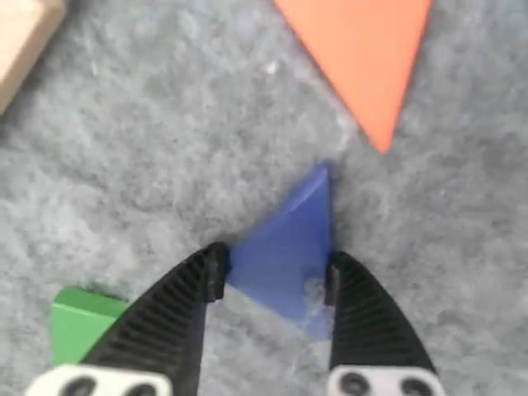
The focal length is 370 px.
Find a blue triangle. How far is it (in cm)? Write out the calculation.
Location: (289, 248)
Opposite edges: (235, 245), (330, 250)
Size in pixels = √((330 - 235)² + (250 - 245)²) = 95 px
True size ≈ 3.1 cm
Depth = focal length × true size / size in pixels = 370 × 3.1 / 95 = 12.1 cm
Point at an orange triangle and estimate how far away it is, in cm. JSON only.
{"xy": [364, 49], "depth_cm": 9.2}
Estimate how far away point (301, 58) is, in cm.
9.9
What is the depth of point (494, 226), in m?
0.117
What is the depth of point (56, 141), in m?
0.113
